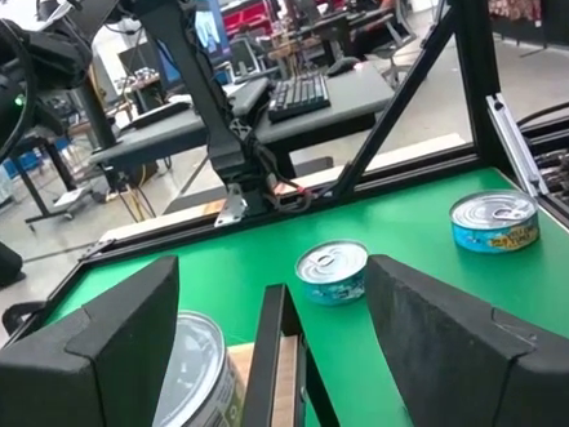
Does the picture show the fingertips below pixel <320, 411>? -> No.
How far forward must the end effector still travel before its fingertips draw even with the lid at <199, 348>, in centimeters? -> 5.4 centimeters along the approach axis.
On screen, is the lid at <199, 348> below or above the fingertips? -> The lid at <199, 348> appears below the fingertips in the camera image.
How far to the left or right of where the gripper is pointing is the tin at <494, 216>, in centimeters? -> Estimate: 26.4 centimeters to the right.
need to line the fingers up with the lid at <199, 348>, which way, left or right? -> The lid at <199, 348>? left.
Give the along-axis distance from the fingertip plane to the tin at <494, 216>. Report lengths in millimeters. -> 313 millimeters more.
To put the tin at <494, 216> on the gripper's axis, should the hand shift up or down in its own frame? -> Move down.
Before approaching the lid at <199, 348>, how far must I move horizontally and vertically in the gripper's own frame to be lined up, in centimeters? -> Move the gripper 2.6 centimeters to the left and 6.9 centimeters down.
